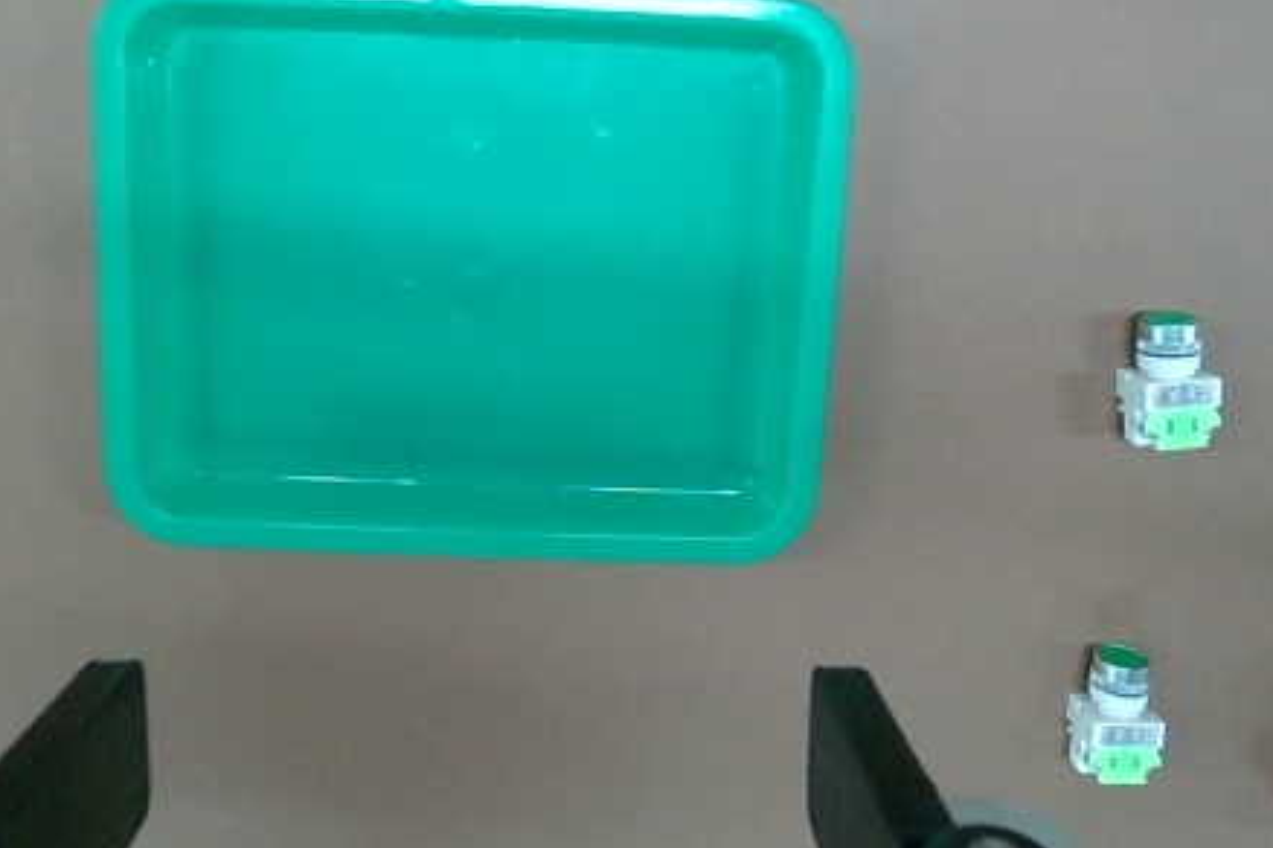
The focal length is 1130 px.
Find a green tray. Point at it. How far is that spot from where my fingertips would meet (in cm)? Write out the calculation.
Where the fingertips would meet: pixel (481, 690), depth ≈ 16.4 cm
Green tray: pixel (469, 259), depth ≈ 53.5 cm
Ahead = object depth − fingertip depth = 53.5 − 16.4 = 37.1 cm
Right of the fingertips ≈ -2.9 cm
Down from the fingertips ≈ -6.5 cm
Distance = √(ahead² + right² + down²) = √(37.1² + (-2.9)² + (-6.5)²) = 37.8 cm
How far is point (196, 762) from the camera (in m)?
0.581
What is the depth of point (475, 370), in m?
0.545
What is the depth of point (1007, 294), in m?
0.543
